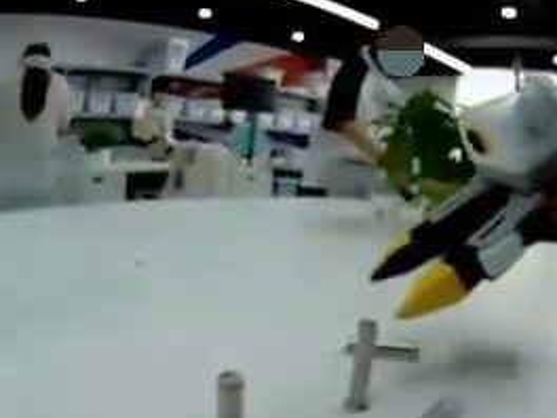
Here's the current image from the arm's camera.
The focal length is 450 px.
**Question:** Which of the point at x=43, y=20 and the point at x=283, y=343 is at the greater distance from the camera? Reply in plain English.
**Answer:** Depth comparison of the point at x=43, y=20 and the point at x=283, y=343: the farther is the point at x=43, y=20.

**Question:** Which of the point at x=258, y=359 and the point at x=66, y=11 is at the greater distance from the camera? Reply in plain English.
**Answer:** Depth comparison of the point at x=258, y=359 and the point at x=66, y=11: the farther is the point at x=66, y=11.

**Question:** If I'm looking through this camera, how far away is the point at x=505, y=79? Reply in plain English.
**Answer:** From where the picture was taken, the point at x=505, y=79 is about 4.85m away.

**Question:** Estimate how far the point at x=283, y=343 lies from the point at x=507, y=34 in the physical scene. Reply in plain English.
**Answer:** From the point at x=507, y=34 to the point at x=283, y=343 it is 5.29m.

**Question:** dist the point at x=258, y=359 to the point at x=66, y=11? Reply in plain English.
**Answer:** The straight-line distance between the point at x=258, y=359 and the point at x=66, y=11 is 5.32m.

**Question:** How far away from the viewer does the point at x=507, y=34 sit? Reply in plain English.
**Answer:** From where the picture was taken, the point at x=507, y=34 is about 4.43m away.

